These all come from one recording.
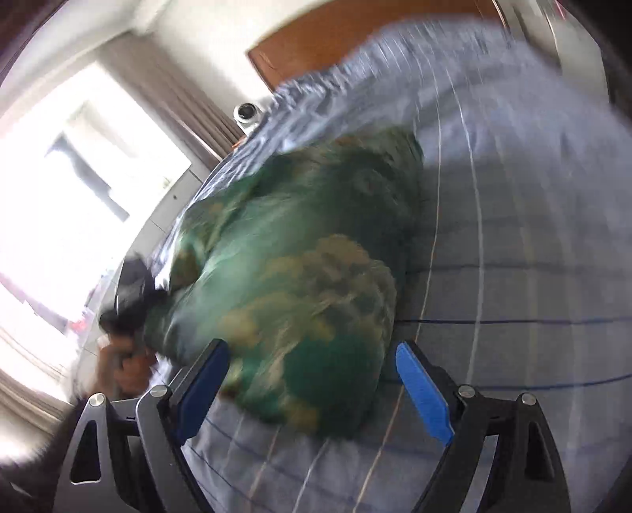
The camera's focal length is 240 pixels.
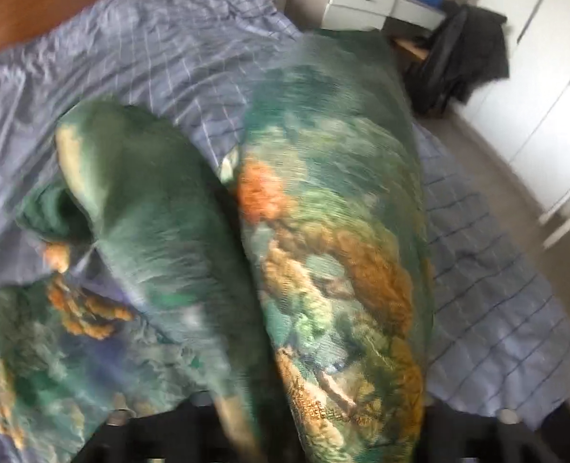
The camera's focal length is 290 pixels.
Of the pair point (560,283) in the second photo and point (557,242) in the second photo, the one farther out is point (557,242) in the second photo.
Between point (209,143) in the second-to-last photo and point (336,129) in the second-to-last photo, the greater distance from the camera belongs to point (209,143) in the second-to-last photo.
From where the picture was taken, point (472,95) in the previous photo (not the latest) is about 307 mm away.
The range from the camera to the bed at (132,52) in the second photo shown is 727 mm.
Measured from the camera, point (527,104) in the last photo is 1304 mm away.
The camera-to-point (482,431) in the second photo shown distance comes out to 54 mm.
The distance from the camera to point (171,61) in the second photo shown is 673 mm.
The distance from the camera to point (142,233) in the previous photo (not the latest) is 1644 mm.
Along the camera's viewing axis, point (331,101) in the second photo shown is 78 mm out.
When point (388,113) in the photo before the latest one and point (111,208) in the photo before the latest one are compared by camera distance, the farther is point (111,208) in the photo before the latest one.
